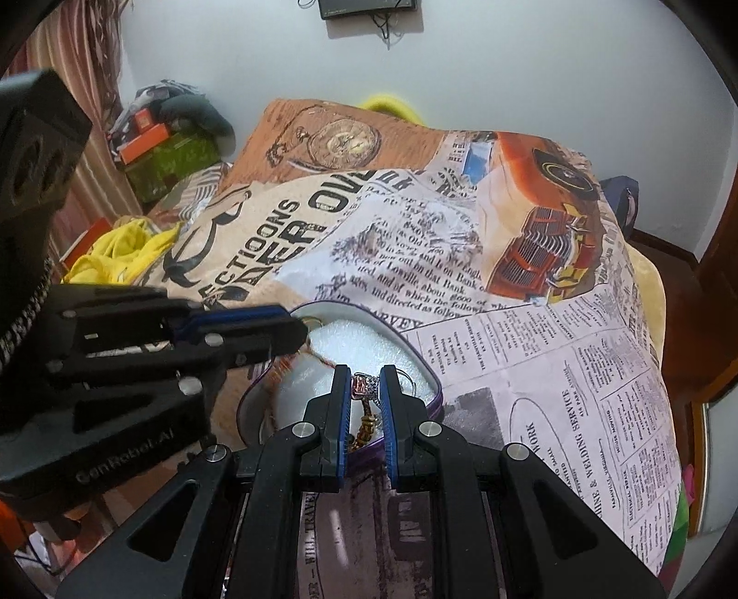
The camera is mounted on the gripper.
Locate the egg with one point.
I can't tell, because I don't see any egg.
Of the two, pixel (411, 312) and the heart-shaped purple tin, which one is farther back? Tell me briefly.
I'd go with pixel (411, 312).
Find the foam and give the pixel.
(350, 342)
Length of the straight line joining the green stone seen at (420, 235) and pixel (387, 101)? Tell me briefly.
I don't see the green stone anywhere in the frame.
